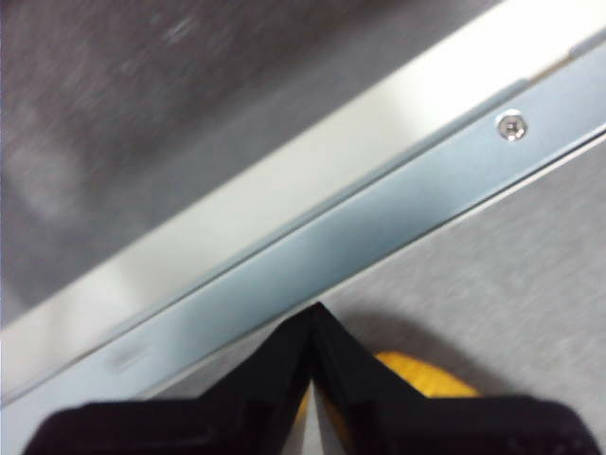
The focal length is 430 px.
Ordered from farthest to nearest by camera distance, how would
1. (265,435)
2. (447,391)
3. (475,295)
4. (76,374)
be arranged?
1. (475,295)
2. (447,391)
3. (76,374)
4. (265,435)

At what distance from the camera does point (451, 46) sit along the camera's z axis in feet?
0.410

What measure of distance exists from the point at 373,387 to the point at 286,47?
0.467ft

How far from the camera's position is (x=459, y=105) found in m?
0.125

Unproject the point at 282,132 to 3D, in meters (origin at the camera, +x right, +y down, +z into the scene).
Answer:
(-0.012, -0.041, 0.183)

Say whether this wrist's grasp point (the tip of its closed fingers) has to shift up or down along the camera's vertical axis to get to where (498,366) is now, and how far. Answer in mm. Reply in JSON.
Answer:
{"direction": "down", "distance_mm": 33}

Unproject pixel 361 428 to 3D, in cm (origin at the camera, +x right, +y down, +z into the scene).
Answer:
(0.7, 2.9, 6.2)

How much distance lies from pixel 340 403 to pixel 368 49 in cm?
14.2

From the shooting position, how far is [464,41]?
0.124m

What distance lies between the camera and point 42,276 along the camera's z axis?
207mm

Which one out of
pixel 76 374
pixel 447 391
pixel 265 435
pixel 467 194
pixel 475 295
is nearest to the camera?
pixel 265 435

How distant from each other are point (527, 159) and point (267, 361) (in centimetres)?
8.0

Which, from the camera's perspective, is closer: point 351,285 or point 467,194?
point 467,194

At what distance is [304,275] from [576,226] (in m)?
0.128

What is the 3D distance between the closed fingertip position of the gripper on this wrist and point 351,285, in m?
0.071

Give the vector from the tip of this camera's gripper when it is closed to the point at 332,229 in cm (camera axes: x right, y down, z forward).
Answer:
(0.5, -2.9, -0.2)

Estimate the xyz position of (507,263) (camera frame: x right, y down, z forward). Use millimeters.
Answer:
(85, 15, 186)

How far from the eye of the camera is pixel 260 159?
0.610ft

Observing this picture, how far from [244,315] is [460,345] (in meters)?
0.113

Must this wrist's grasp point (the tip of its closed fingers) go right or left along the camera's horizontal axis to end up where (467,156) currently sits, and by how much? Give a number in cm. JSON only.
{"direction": "right", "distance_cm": 4.0}

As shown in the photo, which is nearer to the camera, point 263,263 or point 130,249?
point 263,263

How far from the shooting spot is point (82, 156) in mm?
194

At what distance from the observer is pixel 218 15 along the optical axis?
0.177 meters

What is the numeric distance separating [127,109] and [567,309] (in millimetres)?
210

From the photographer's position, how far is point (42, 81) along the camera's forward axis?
0.619 ft

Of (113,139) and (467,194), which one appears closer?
(467,194)

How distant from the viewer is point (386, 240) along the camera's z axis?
0.386ft
